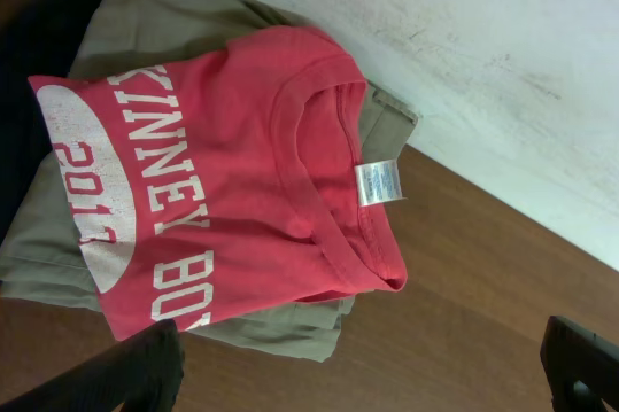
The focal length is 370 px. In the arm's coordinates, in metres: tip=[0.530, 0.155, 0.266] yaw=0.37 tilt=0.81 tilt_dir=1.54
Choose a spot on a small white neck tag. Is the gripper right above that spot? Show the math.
Small white neck tag: at (378, 175)
Spot straight below the gripper: (254, 317)
Offset right in the picture ≈ 0.082 m
Offset up in the picture ≈ 0.115 m
Picture right, in the arm's axes = (cos(yaw), sin(yaw)) = (cos(0.37), sin(0.37)) = (0.932, 0.362)
Picture up, in the arm's axes = (-sin(yaw), cos(yaw)) = (-0.362, 0.932)
Move = offset right * picture right + offset up * picture up = 0.082 * (0.932, 0.362) + 0.115 * (-0.362, 0.932) = (0.035, 0.137) m
Target = tip + move = (0.530, 0.155) + (0.035, 0.137) = (0.565, 0.292) m
Length of the move = sqrt(0.035^2 + 0.137^2) = 0.141 m
Lined up (within 0.02 m)? 0.141 >= 0.02, so no
